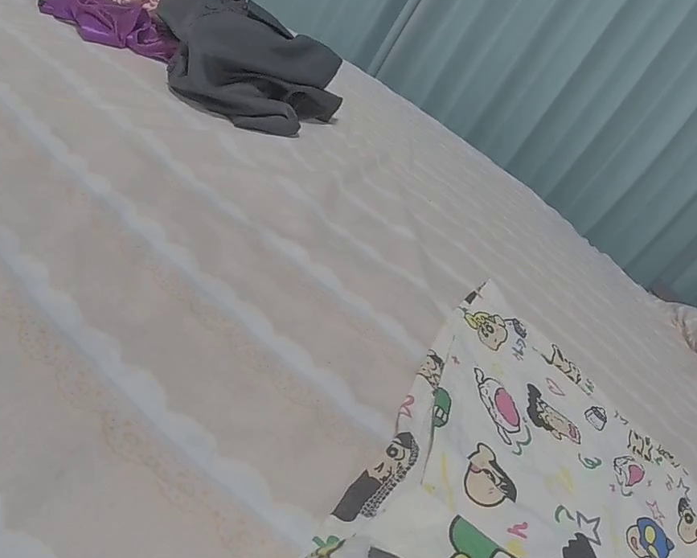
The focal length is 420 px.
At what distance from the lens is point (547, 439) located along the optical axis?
0.867 feet

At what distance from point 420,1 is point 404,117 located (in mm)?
764

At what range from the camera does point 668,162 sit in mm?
1238

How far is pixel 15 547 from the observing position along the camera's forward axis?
90mm

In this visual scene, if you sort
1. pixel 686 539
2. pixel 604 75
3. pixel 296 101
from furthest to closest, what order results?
pixel 604 75 > pixel 296 101 > pixel 686 539

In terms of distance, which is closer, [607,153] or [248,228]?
[248,228]

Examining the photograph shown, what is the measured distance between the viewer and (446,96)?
1.481 m

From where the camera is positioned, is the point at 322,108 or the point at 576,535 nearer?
the point at 576,535

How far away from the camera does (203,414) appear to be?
164mm

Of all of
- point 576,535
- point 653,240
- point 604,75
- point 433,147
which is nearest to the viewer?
point 576,535

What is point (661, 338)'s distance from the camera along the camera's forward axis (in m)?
0.788

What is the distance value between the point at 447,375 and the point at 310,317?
9.7 cm

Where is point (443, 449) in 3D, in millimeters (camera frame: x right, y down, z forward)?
(51, 90, 206)

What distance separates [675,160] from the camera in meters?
1.224

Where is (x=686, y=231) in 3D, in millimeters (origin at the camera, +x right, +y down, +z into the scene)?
(1258, -220, 1293)

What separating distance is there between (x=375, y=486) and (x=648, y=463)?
0.306 meters

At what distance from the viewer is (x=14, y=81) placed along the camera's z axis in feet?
0.966

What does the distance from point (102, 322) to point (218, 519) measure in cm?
10.2

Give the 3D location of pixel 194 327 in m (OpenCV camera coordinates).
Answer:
(-0.076, 0.023, 0.197)

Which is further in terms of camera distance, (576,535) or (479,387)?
(479,387)

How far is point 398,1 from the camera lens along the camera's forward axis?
141.0 centimetres

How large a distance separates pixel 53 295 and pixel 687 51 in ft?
5.759

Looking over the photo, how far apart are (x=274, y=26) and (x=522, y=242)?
48.6 centimetres
